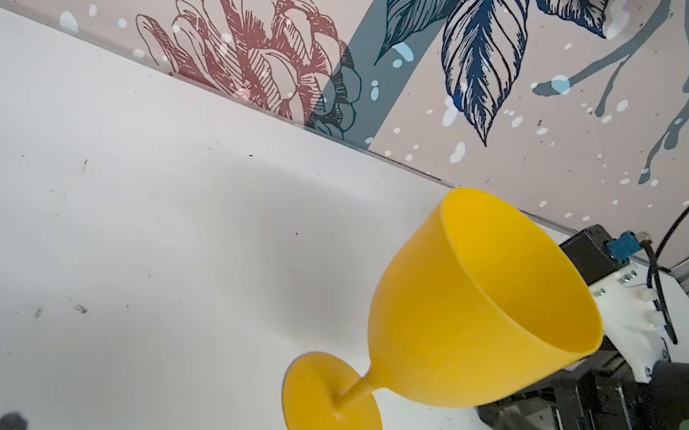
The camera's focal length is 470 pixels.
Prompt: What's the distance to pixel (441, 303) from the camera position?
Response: 0.216 metres

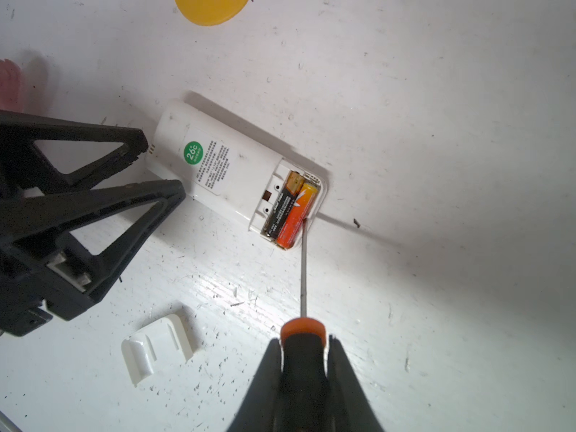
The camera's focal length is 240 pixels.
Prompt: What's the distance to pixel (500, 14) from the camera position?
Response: 0.133 metres

